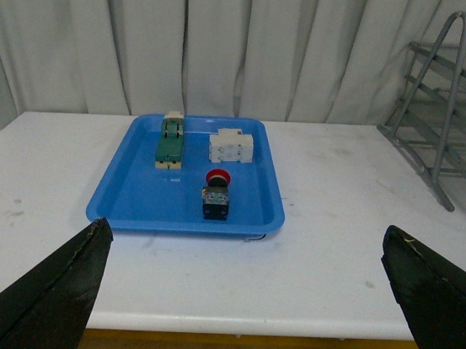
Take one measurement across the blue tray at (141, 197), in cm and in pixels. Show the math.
Actual size: about 26.0 cm
Edge pixels: (106, 170), (276, 178)
Apparent size = sqrt((276 - 106)^2 + (178 - 170)^2) = 170 px
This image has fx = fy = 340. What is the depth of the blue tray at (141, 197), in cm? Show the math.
Depth = focal length * actual size / apparent size = 340 * 26.0 / 170 = 52.0 cm
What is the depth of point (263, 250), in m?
0.430
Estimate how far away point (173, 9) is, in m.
0.611
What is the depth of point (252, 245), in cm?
43.8
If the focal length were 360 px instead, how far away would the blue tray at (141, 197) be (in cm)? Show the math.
Depth = focal length * actual size / apparent size = 360 * 26.0 / 170 = 55.1 cm
